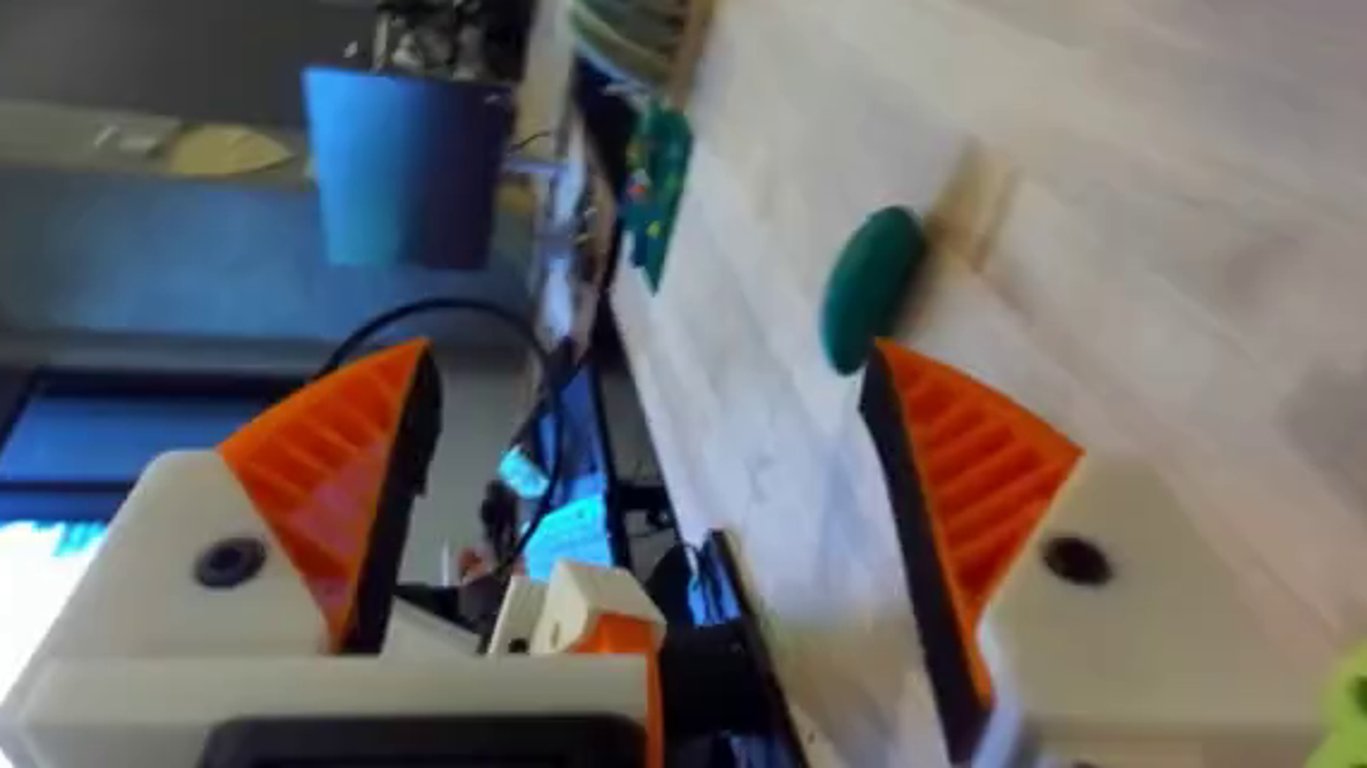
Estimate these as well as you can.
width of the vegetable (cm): 3.9
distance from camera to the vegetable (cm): 40.9
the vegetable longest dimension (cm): 8.4
